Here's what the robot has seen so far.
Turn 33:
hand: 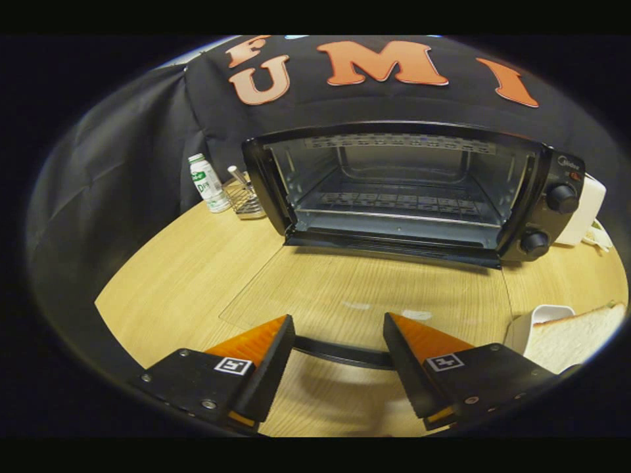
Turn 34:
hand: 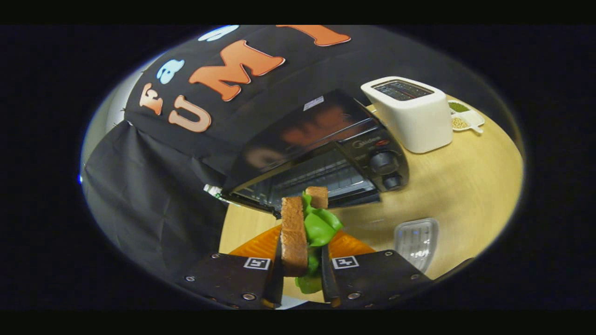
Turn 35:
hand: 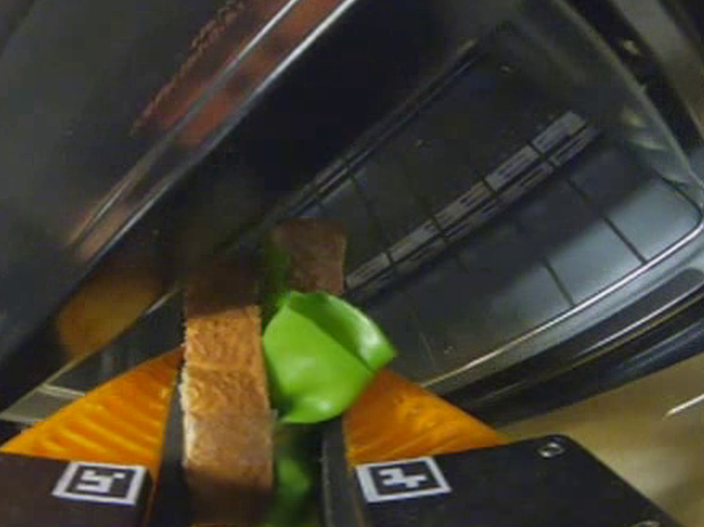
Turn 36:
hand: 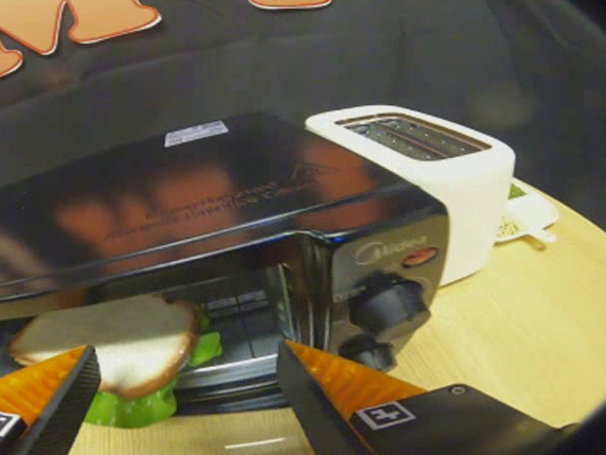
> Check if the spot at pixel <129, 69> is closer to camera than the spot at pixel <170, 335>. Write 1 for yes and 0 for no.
0
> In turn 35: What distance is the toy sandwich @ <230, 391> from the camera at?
Maybe 100 mm.
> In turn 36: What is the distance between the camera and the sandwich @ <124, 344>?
Somewhere near 168 mm.
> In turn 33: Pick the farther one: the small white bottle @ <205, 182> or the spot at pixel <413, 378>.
I think the small white bottle @ <205, 182>.
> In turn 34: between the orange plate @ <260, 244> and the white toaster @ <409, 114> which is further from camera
I'd go with the white toaster.
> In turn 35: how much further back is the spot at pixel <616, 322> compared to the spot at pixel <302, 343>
About 52 mm further away.
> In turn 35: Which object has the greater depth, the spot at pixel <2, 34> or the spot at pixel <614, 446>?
the spot at pixel <2, 34>
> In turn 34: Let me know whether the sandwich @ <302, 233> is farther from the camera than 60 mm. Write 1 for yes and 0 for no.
1
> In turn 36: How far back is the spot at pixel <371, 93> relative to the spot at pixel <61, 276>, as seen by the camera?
Approximately 557 mm.
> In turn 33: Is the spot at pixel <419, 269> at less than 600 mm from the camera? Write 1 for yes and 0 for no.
1
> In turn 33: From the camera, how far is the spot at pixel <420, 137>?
It's 147 mm away.
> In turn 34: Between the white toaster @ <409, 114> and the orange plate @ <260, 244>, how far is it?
They're about 257 mm apart.
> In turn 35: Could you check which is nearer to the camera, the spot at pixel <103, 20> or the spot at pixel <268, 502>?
It's the spot at pixel <268, 502>.
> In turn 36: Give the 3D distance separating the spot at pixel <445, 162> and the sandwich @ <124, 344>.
Roughly 258 mm.
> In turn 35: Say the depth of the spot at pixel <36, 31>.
Approximately 475 mm.
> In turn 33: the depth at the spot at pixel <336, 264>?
280 mm from the camera.
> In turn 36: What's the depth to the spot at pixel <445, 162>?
The spot at pixel <445, 162> sits about 244 mm away.
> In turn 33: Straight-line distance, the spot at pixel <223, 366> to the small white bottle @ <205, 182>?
About 552 mm apart.
